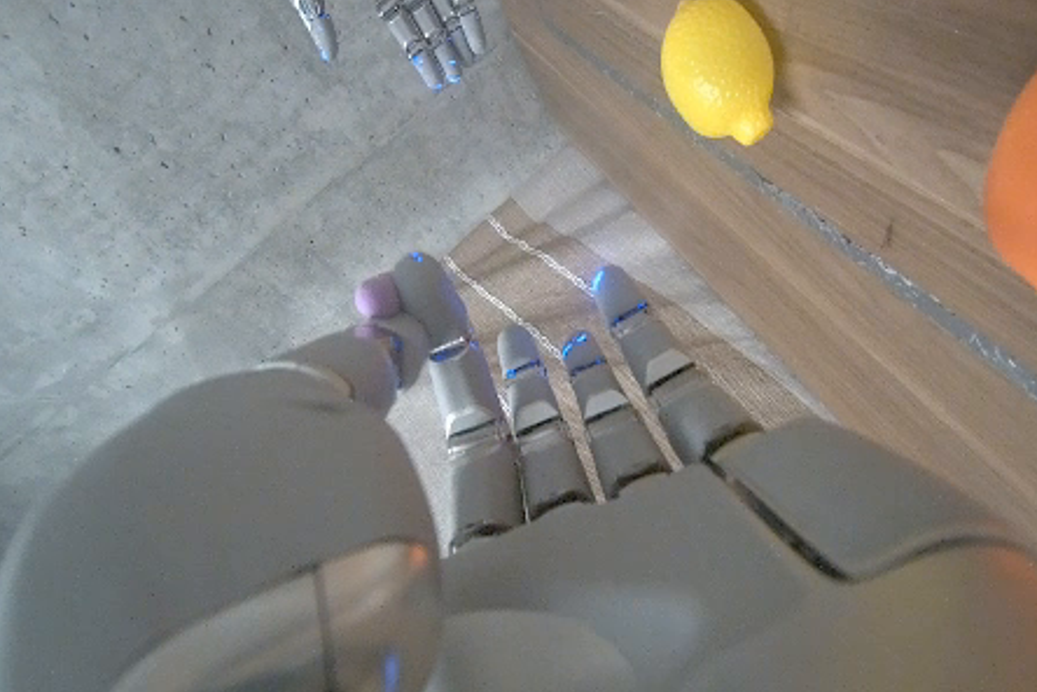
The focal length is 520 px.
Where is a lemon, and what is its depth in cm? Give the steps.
Location: (715, 50)
Endpoints: (662, 70), (771, 70)
Size in the image = 771 - 662 = 109 px
True size ≈ 5.9 cm
Depth = focal length · true size / size in the image = 520 · 5.9 / 109 = 28.1 cm
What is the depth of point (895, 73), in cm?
22.9
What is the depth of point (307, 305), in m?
0.94
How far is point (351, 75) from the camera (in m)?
0.75
